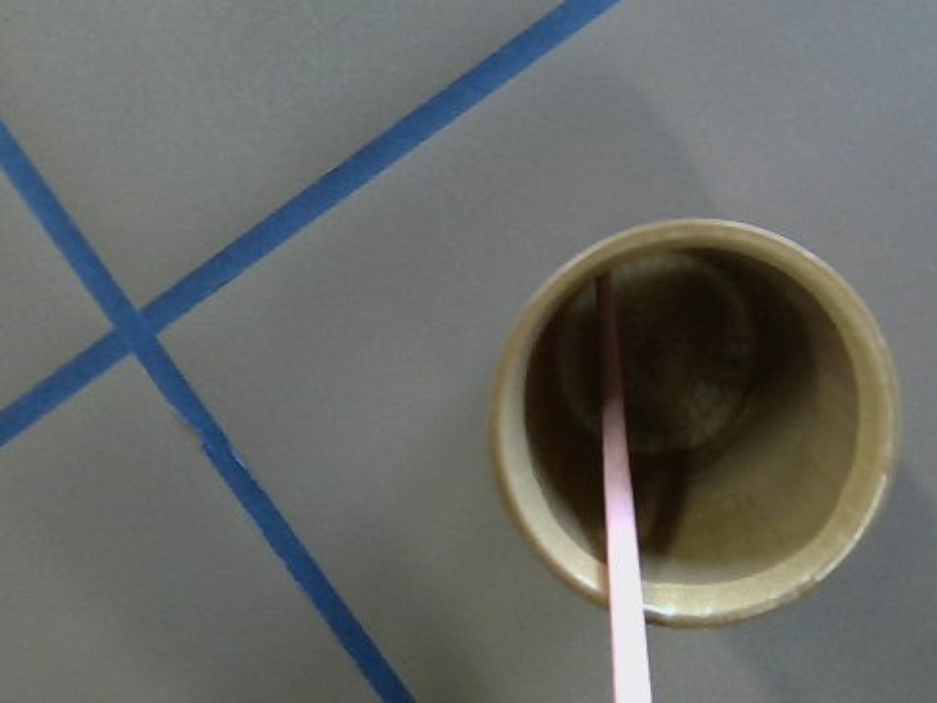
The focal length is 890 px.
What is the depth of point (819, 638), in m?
0.318
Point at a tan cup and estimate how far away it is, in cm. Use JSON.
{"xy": [757, 365], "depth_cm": 28.0}
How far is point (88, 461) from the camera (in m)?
0.319
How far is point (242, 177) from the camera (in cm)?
30.6
